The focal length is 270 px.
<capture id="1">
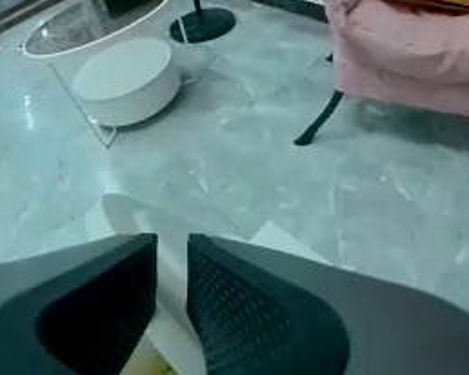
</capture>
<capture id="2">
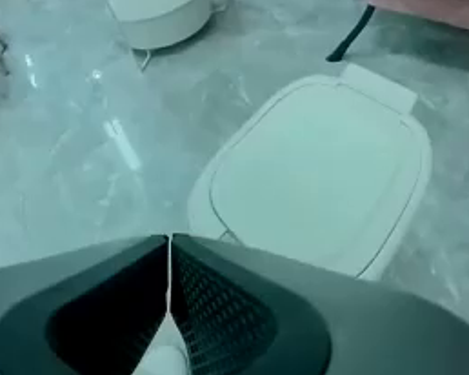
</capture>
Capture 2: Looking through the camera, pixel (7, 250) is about 713 mm away.
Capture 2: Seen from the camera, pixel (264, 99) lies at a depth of 861 mm.
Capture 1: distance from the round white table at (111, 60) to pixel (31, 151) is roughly 578 mm
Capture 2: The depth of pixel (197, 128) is 839 mm.
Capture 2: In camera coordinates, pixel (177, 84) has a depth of 923 mm.
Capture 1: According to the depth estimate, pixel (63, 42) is 704 mm from the camera.
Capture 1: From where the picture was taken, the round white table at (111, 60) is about 1011 mm away.
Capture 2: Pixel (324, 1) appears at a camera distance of 1049 mm.
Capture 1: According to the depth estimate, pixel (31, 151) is 1038 mm from the camera.
